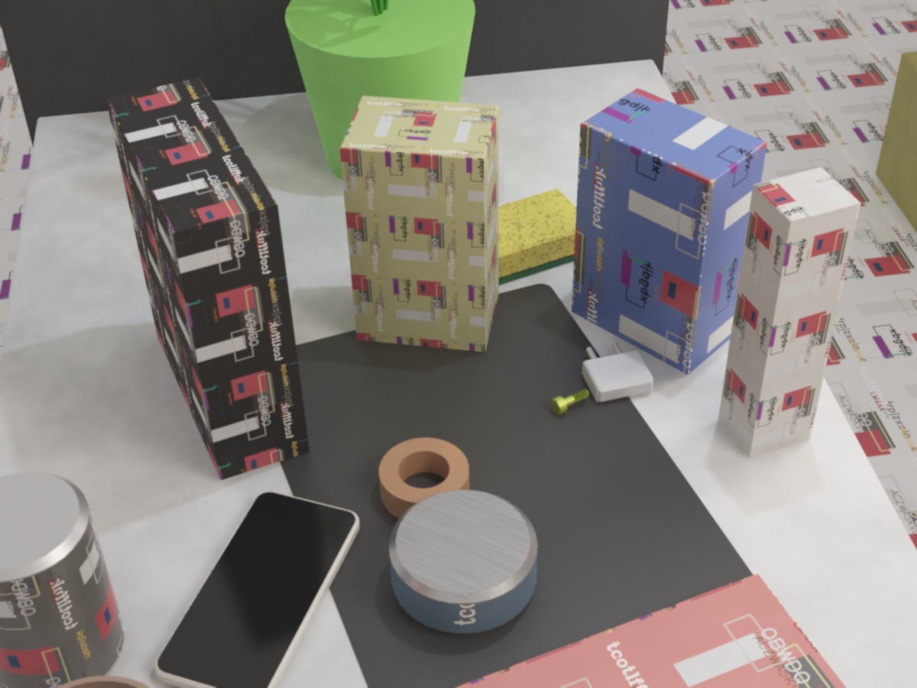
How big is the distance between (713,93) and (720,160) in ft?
6.220

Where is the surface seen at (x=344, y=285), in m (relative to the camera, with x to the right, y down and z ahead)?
(-0.085, -0.044, 1.005)

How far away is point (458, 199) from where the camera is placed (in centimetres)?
86.2

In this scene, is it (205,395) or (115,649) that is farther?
(205,395)

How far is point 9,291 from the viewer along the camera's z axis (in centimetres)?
222.4

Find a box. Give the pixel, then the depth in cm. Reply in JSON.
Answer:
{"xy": [422, 221], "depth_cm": 87.8}

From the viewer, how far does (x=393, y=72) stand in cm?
100.6

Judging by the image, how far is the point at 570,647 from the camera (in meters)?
0.740

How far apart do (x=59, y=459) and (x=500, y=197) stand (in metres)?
0.408

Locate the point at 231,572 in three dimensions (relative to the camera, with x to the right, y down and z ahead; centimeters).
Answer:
(-13.3, 13.4, 78.8)

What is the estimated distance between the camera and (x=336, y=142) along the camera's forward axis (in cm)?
107.7

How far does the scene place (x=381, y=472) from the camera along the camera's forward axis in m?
0.831

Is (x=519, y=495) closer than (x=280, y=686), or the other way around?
(x=280, y=686)

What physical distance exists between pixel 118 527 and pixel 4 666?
0.435 ft

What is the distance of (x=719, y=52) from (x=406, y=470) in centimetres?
213.3

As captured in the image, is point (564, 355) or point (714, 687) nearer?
point (714, 687)

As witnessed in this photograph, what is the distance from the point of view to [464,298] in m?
0.914

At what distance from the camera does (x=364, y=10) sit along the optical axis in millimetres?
1052
